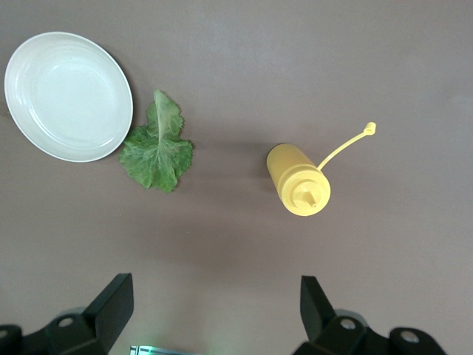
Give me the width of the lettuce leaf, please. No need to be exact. 0.11 m
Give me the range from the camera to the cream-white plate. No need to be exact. 0.46 m
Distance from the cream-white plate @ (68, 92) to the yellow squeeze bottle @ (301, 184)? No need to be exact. 0.40 m
